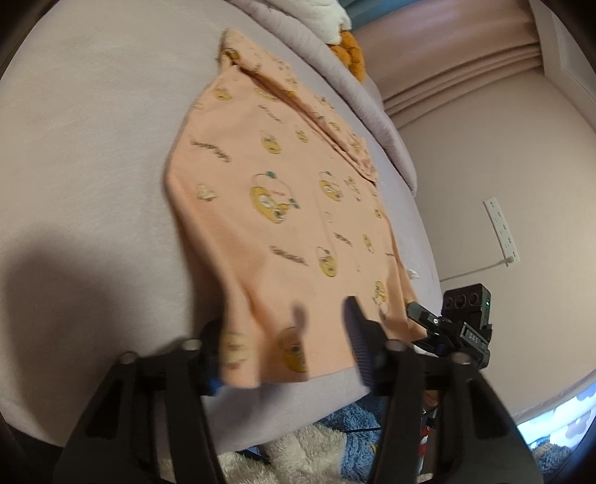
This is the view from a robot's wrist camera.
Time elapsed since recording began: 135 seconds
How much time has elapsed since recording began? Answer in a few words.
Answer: 135 seconds
What is the direct line distance between the spot at [283, 209] and the spot at pixel [131, 339]?
Answer: As the crow flies, the spot at [283, 209] to the spot at pixel [131, 339] is 121 millimetres.
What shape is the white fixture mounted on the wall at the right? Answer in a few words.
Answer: A long, thin rectangle
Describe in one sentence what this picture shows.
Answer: A wide-angle view past a dark gripper shows a peach cloth with a yellow cartoon print spread on a pale padded surface, with another black device at the right and a plain wall beyond.
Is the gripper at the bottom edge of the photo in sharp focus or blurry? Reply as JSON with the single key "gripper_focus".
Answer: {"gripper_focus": "blurry"}
